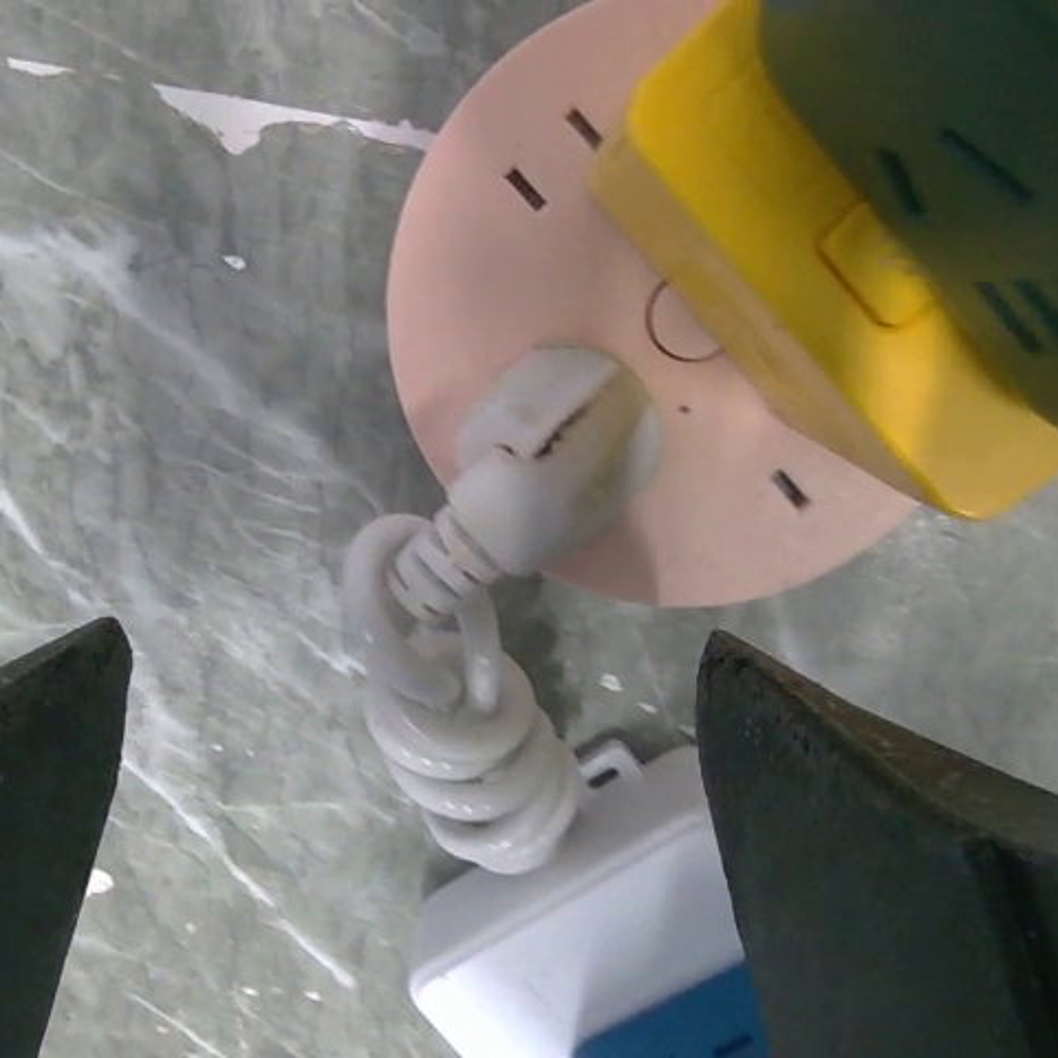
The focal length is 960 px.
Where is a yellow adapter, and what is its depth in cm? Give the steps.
Pixel: (730, 199)
Edges: (655, 70), (986, 516)
Apparent span = √((986 - 655)² + (516 - 70)²) = 555 px
Physical span ≈ 5.6 cm
Depth = focal length · physical span / apparent span = 960 · 5.6 / 555 = 9.7 cm
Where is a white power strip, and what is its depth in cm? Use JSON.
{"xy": [567, 946], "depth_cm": 18.7}
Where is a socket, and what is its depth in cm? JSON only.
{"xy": [521, 276], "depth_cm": 15.4}
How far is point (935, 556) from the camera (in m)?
0.191
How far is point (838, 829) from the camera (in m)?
0.093
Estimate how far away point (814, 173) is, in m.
0.092
